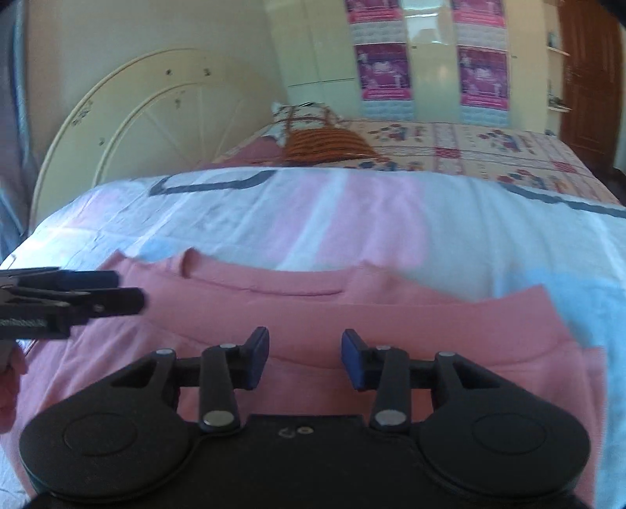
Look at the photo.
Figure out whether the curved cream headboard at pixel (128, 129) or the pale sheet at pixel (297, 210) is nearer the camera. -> pale sheet
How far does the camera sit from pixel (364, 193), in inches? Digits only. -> 12.9
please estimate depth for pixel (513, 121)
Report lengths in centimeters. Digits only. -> 157.6
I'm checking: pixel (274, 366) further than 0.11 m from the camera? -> Yes
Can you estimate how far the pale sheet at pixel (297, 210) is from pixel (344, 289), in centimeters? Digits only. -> 13.9
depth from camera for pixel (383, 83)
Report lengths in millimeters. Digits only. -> 1786
